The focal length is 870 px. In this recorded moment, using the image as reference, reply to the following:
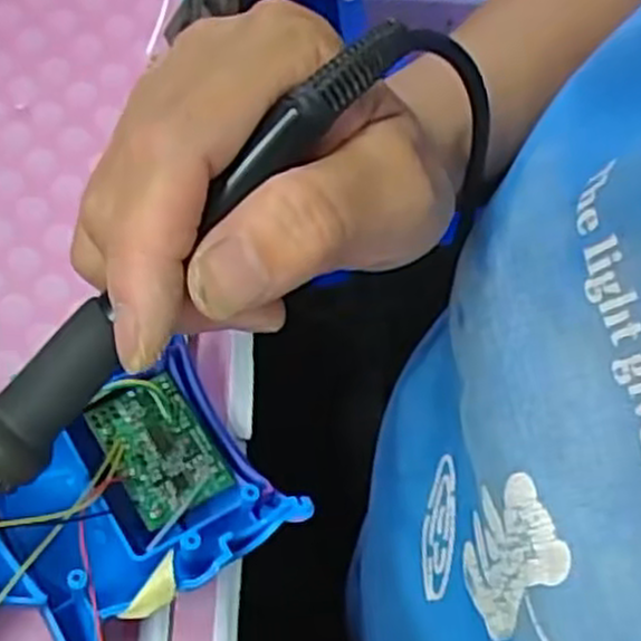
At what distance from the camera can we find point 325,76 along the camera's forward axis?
19.5 centimetres

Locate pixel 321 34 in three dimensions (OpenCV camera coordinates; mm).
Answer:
(-1, -66, 206)

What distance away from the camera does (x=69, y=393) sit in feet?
0.65

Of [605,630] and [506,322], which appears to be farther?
[506,322]

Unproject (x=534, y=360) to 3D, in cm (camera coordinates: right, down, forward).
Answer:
(6.0, 1.2, 25.6)

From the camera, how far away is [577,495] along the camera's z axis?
239 mm

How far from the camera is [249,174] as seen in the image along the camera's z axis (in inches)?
7.64

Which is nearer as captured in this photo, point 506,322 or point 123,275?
point 123,275

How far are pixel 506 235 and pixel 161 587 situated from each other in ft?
0.48

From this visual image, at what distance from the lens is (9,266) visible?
1.002 ft

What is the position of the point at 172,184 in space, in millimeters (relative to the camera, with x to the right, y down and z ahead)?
(-31, -28, 181)

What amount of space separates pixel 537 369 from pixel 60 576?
0.15m

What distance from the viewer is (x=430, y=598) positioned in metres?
0.30

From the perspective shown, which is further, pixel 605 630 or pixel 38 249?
pixel 38 249

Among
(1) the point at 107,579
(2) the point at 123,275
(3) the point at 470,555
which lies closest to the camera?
(2) the point at 123,275

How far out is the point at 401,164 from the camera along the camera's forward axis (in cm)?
21.0

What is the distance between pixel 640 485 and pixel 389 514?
13.0 cm

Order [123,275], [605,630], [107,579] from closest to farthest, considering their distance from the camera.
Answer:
[123,275]
[605,630]
[107,579]

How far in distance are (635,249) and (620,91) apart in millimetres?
55

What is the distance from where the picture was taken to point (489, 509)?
27.2 cm

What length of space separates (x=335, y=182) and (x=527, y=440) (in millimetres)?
104

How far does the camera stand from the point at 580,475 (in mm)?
240

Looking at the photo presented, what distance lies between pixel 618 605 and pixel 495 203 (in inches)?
5.14
